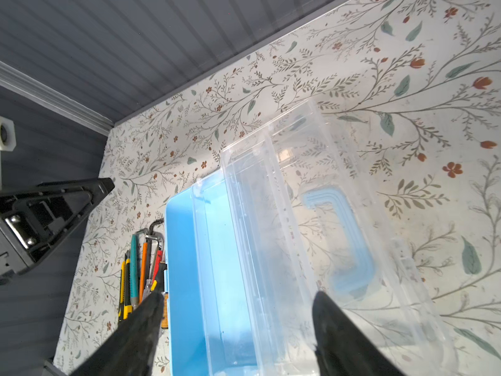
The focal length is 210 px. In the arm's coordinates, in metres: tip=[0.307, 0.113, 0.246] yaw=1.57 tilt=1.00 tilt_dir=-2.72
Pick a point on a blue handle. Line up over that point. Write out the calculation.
Blue handle: at (353, 233)
Spot straight below the gripper: (333, 286)
Gap right in the picture ≈ 0.037 m
Gap up in the picture ≈ 0.061 m
Picture right, in the arm's axes = (cos(yaw), sin(yaw)) = (cos(1.57), sin(1.57)) = (0.001, 1.000)
Picture up, in the arm's axes = (-sin(yaw), cos(yaw)) = (-1.000, 0.001)
Move = gap right * picture right + gap up * picture up = 0.037 * (0.001, 1.000) + 0.061 * (-1.000, 0.001) = (-0.061, 0.037) m
New position = tip + move = (0.307, 0.113) + (-0.061, 0.037) = (0.246, 0.150) m
Distance to move = sqrt((-0.061)^2 + 0.037^2) = 0.071 m
Already lined up (within 0.02 m)? 0.071 >= 0.02, so no
